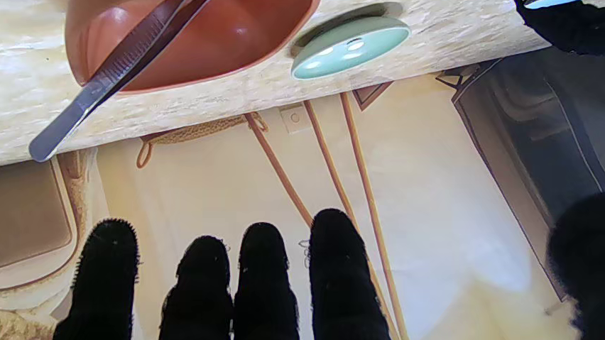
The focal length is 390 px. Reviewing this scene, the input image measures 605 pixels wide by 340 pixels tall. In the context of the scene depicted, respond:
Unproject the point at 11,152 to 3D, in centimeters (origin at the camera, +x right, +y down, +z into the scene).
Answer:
(-27.9, -1.7, 35.1)

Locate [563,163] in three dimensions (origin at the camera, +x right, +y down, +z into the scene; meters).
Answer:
(0.553, -0.015, 0.860)

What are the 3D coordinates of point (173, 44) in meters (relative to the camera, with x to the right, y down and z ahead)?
(-0.061, -0.059, 0.175)

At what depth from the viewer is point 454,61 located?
2.285 ft

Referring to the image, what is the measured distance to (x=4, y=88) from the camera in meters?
0.21

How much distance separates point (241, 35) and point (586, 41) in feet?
0.83

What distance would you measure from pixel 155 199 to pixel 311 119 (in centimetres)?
26.7

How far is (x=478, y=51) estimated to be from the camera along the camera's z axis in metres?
0.67

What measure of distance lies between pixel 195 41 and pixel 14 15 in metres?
0.07

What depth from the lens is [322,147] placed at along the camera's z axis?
1.996 ft

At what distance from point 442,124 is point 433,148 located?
58 mm

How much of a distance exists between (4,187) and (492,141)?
0.79 meters

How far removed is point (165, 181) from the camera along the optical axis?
0.48m

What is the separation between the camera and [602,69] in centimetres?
88.9

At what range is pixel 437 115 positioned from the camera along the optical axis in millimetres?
727

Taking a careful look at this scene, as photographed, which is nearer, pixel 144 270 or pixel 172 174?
pixel 144 270

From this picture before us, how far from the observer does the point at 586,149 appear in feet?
2.88

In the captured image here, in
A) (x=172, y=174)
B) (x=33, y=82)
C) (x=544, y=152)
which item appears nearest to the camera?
(x=33, y=82)

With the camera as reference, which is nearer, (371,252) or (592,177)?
(371,252)

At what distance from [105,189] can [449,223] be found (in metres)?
0.52

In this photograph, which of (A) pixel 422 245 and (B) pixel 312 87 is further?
(A) pixel 422 245

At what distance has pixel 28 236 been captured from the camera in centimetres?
38.5

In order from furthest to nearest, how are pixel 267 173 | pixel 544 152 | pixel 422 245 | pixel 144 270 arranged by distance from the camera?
1. pixel 544 152
2. pixel 422 245
3. pixel 267 173
4. pixel 144 270
